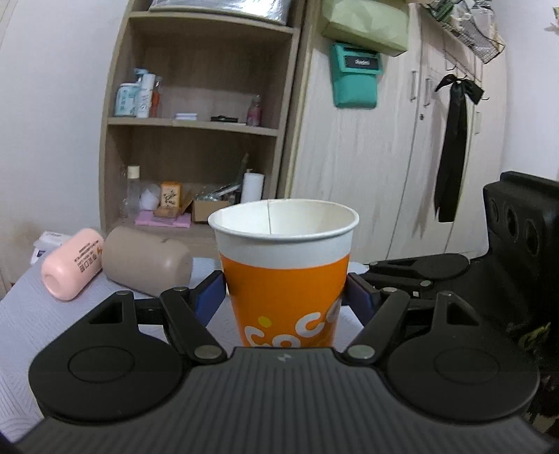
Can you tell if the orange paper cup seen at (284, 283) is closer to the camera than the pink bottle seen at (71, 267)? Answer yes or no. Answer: Yes.
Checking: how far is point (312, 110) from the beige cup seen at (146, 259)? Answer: Approximately 0.519 m.
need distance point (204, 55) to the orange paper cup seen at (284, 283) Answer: Approximately 0.937 m.
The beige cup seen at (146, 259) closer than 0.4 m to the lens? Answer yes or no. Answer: Yes.
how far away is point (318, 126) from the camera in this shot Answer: Approximately 0.629 m.
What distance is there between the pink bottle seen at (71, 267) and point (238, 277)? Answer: Approximately 0.250 m.
